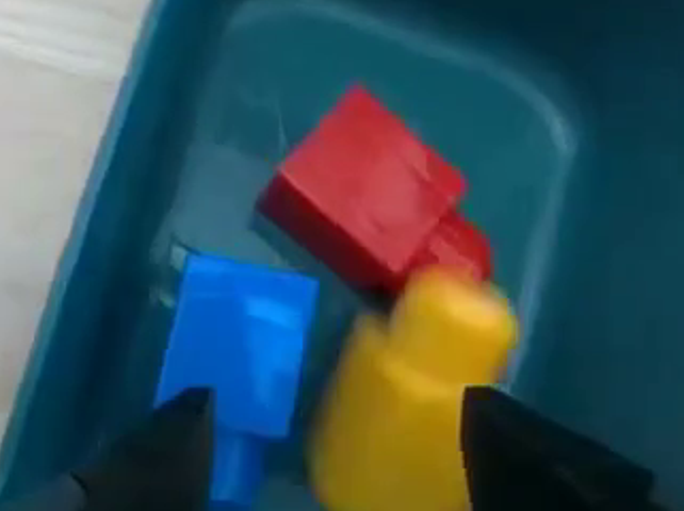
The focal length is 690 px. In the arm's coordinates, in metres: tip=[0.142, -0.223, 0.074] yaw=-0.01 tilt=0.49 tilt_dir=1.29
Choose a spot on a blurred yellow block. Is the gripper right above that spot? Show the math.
Blurred yellow block: at (408, 407)
Where the gripper would land: (291, 398)
Gap right in the picture ~ 0.025 m
Gap up in the picture ~ -0.002 m
Picture right, in the arm's axes = (cos(yaw), sin(yaw)) = (cos(-0.01), sin(-0.01)) = (1.000, -0.010)
Picture up, in the arm's axes = (-sin(yaw), cos(yaw)) = (0.010, 1.000)
Move = gap right * picture right + gap up * picture up = 0.025 * (1.000, -0.010) + (-0.002) * (0.010, 1.000) = (0.025, -0.002) m
Target = tip + move = (0.142, -0.223) + (0.025, -0.002) = (0.167, -0.225) m
Length of the move = sqrt(0.025**2 + (-0.002)**2) = 0.025 m
Lined up (within 0.02 m)? 0.025 >= 0.02, so no
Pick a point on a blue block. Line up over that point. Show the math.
Blue block: at (237, 341)
Where the gripper would land: (291, 398)
Gap right in the picture ~ -0.012 m
Gap up in the picture ~ 0.013 m
Picture right, in the arm's axes = (cos(yaw), sin(yaw)) = (cos(-0.01), sin(-0.01)) = (1.000, -0.010)
Picture up, in the arm's axes = (-sin(yaw), cos(yaw)) = (0.010, 1.000)
Move = gap right * picture right + gap up * picture up = -0.012 * (1.000, -0.010) + 0.013 * (0.010, 1.000) = (-0.012, 0.013) m
Target = tip + move = (0.142, -0.223) + (-0.012, 0.013) = (0.130, -0.210) m
Length of the move = sqrt((-0.012)**2 + 0.013**2) = 0.018 m
Lined up already (within 0.02 m)? 0.018 < 0.02, so yes
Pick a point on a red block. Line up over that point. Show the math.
Red block: at (363, 184)
Where the gripper would land: (291, 398)
Gap right in the picture ~ 0.017 m
Gap up in the picture ~ 0.050 m
Picture right, in the arm's axes = (cos(yaw), sin(yaw)) = (cos(-0.01), sin(-0.01)) = (1.000, -0.010)
Picture up, in the arm's axes = (-sin(yaw), cos(yaw)) = (0.010, 1.000)
Move = gap right * picture right + gap up * picture up = 0.017 * (1.000, -0.010) + 0.050 * (0.010, 1.000) = (0.018, 0.050) m
Target = tip + move = (0.142, -0.223) + (0.018, 0.050) = (0.160, -0.173) m
Length of the move = sqrt(0.018**2 + 0.050**2) = 0.053 m
Lined up already (within 0.02 m)? 0.053 >= 0.02, so no
